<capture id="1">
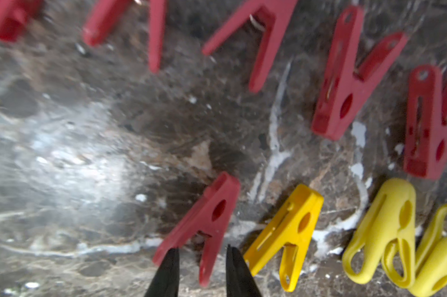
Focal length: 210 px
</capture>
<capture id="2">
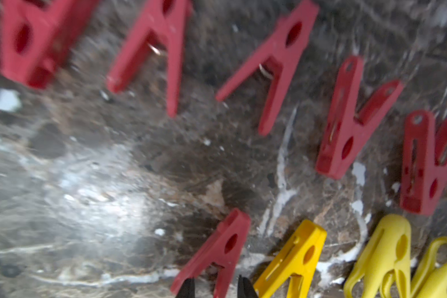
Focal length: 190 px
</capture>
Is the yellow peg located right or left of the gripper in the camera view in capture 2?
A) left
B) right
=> B
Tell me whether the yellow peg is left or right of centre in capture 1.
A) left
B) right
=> B
